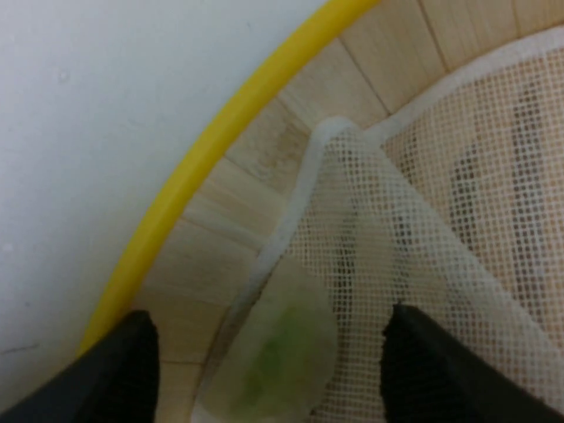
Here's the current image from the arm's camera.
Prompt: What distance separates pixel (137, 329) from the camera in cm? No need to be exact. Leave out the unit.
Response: 10

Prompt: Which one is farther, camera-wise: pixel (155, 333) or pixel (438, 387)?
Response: pixel (155, 333)

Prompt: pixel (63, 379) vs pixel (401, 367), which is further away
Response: pixel (401, 367)

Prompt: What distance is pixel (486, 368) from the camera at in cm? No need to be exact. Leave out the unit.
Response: 9

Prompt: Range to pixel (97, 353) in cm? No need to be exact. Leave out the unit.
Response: 9

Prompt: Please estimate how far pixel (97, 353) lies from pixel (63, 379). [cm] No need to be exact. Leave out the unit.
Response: 1

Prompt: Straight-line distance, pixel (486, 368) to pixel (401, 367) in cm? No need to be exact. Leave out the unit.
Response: 2

